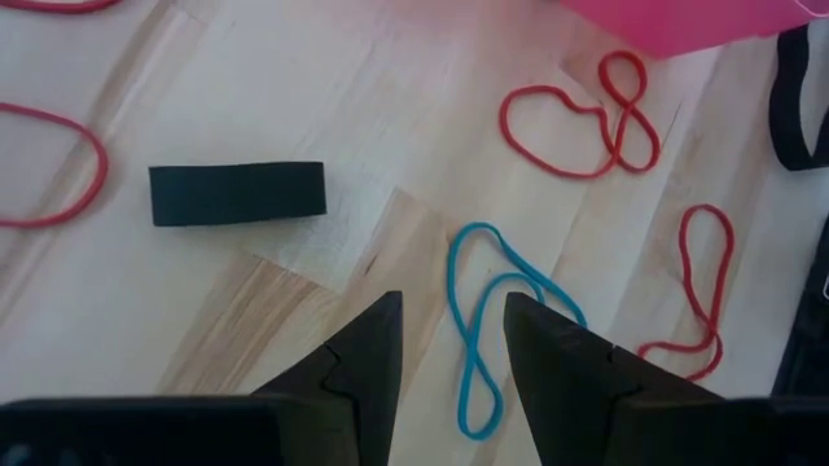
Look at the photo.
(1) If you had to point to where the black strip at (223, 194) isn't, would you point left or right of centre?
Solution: right
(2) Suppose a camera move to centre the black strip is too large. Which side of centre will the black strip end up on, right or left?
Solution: right
